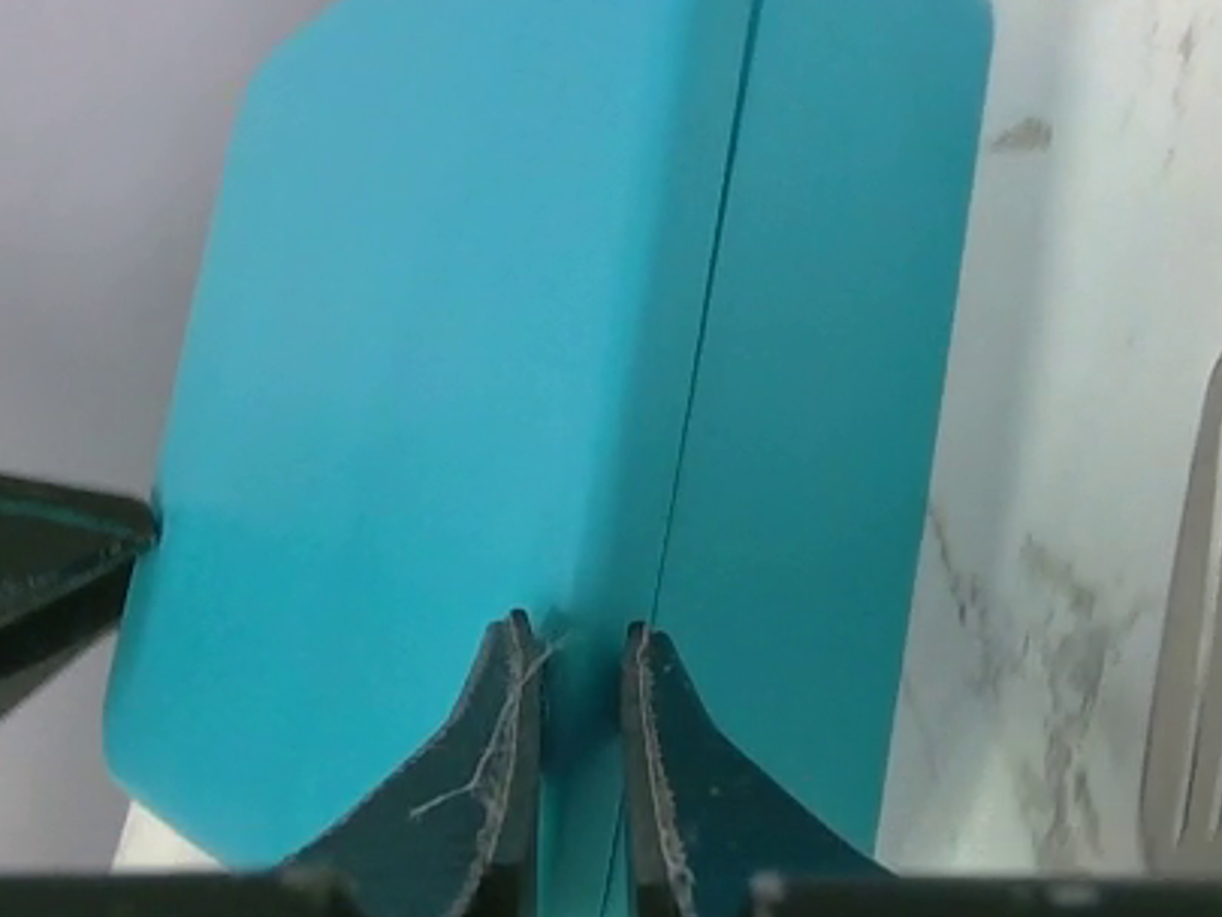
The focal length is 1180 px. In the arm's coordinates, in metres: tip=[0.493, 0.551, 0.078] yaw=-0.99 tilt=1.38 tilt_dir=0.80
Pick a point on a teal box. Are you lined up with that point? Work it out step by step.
Teal box: at (580, 288)
Where the gripper would land, going straight down: (589, 659)
Offset right in the picture ≈ 0.008 m
Offset up in the picture ≈ 0.049 m
Picture right, in the arm's axes = (cos(yaw), sin(yaw)) = (cos(-0.99), sin(-0.99)) = (0.549, -0.836)
Picture up, in the arm's axes = (-sin(yaw), cos(yaw)) = (0.836, 0.549)
Move = offset right * picture right + offset up * picture up = 0.008 * (0.549, -0.836) + 0.049 * (0.836, 0.549) = (0.045, 0.020) m
Target = tip + move = (0.493, 0.551) + (0.045, 0.020) = (0.538, 0.571) m
Distance to move = sqrt(0.045^2 + 0.020^2) = 0.049 m
Lined up (within 0.02 m)? 0.049 >= 0.02, so no
